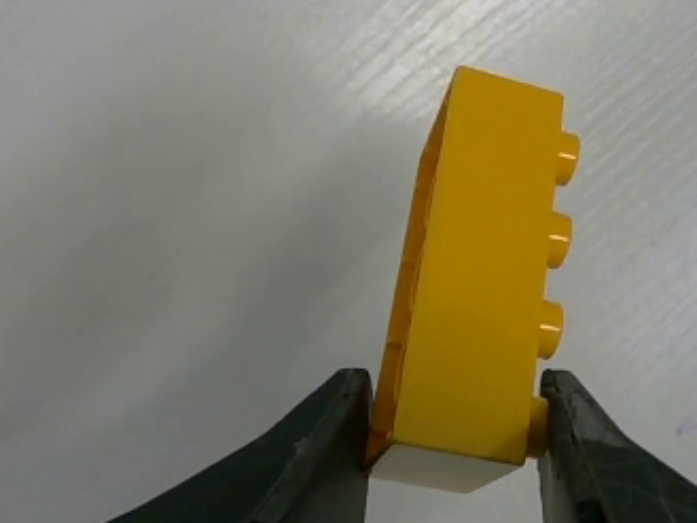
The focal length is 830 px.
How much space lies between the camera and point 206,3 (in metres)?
0.234

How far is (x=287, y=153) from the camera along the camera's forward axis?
241 millimetres

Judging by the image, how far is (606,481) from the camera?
0.288 ft

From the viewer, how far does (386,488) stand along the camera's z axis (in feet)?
0.842

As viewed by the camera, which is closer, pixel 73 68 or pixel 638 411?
pixel 73 68

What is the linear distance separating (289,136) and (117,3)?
0.056m

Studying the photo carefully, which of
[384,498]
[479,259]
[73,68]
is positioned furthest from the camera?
[384,498]

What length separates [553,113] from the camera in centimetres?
13.2

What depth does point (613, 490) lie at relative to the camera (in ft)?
0.278

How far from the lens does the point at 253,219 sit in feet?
0.798

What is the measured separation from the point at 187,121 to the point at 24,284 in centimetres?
6.3

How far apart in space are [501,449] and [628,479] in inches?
1.03

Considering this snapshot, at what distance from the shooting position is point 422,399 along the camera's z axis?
0.373 feet

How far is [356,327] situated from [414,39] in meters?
0.085

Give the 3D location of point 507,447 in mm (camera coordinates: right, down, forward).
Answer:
(22, 26, 112)

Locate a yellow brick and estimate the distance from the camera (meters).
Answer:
[479,286], 0.119 meters

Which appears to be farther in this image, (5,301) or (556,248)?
(5,301)

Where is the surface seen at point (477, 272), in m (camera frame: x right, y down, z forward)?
(0.019, 0.002, 0.120)
